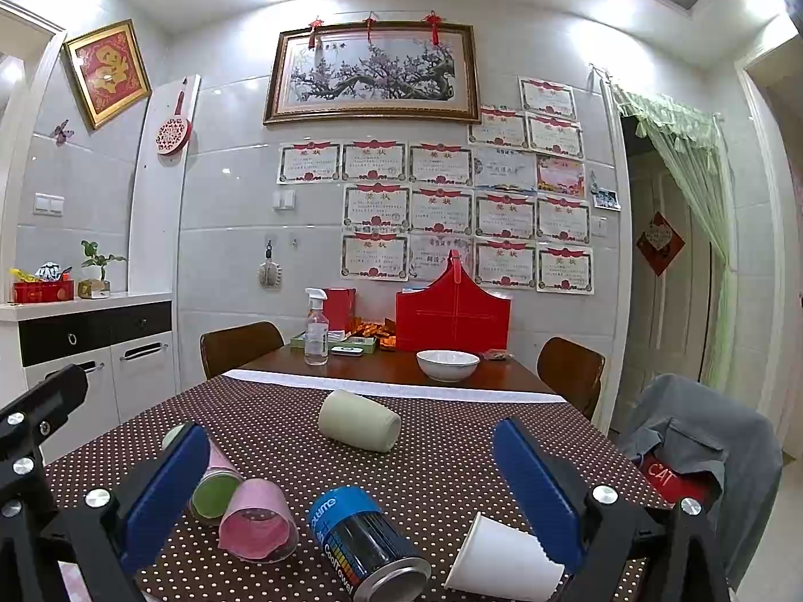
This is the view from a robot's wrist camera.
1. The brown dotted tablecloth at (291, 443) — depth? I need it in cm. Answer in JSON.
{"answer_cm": 51.8}
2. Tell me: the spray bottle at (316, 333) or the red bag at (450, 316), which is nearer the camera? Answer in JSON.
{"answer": "spray bottle"}
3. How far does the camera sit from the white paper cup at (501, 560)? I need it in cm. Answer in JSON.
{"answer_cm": 20.8}
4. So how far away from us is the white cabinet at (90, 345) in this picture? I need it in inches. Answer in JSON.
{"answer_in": 43.0}
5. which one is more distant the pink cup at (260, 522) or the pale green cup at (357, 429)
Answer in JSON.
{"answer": "pale green cup"}
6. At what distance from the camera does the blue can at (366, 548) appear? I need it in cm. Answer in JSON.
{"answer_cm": 22.7}
